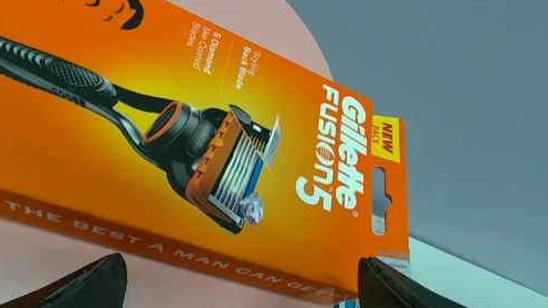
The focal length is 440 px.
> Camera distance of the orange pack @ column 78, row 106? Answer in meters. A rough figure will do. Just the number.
0.14
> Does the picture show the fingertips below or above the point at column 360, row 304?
above
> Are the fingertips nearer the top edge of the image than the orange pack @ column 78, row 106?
no
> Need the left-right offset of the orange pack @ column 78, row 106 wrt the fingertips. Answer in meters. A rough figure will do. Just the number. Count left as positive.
0.05
